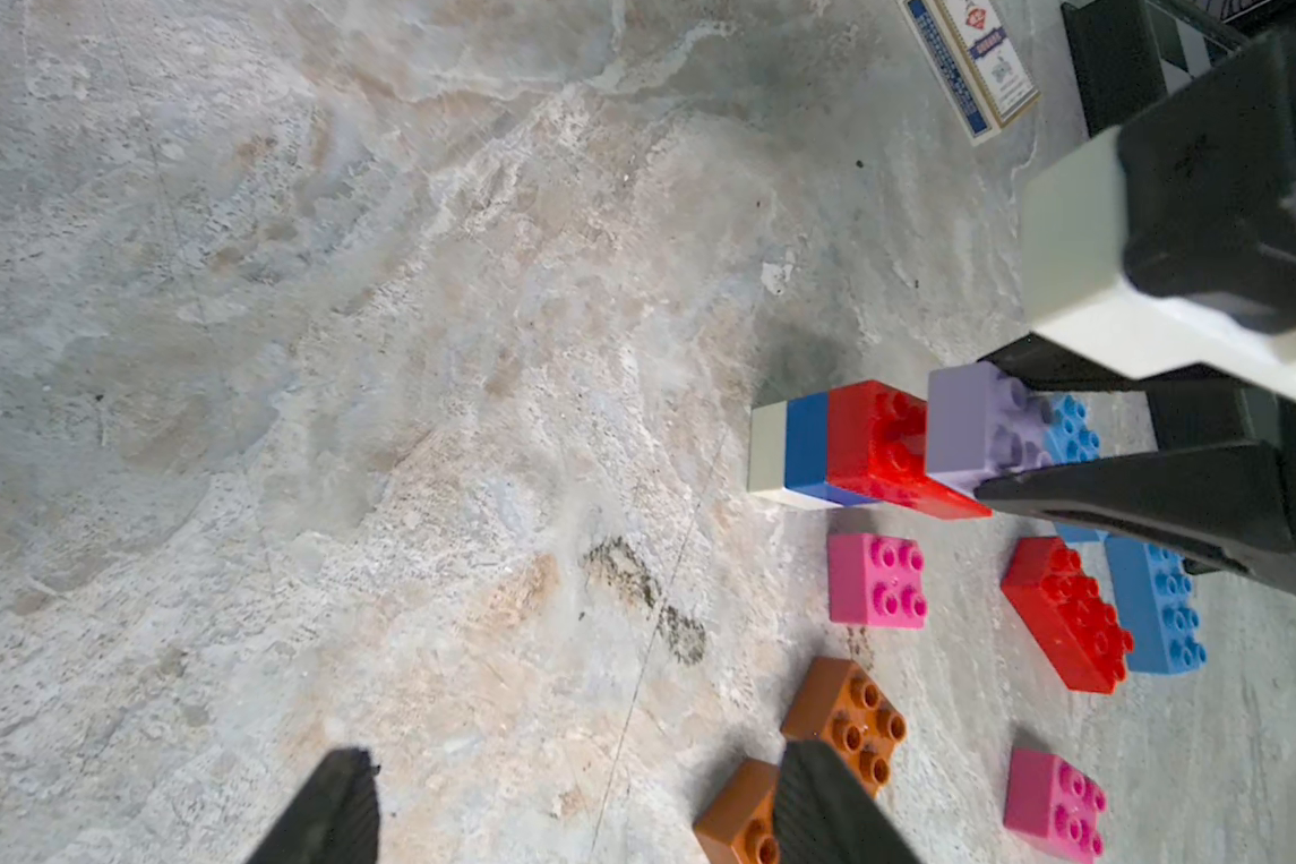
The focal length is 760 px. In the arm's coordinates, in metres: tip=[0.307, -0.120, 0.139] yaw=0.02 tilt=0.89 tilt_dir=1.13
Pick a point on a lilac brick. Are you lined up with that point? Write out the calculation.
Lilac brick: pixel (984, 424)
Spot straight below the gripper: (333, 681)
Gap right in the picture ≈ 0.170 m
Gap up in the picture ≈ 0.068 m
Picture right, in the arm's axes = (cos(yaw), sin(yaw)) = (cos(0.02), sin(0.02)) = (1.000, 0.020)
Picture up, in the arm's axes = (-sin(yaw), cos(yaw)) = (-0.020, 1.000)
Move = gap right × picture right + gap up × picture up = 0.170 × (1.000, 0.020) + 0.068 × (-0.020, 1.000) = (0.169, 0.071) m
Target = tip + move = (0.307, -0.120) + (0.169, 0.071) = (0.476, -0.049) m
Distance to move = √(0.169² + 0.071²) = 0.183 m
Lined up (within 0.02 m)? 0.183 ≥ 0.02, so no
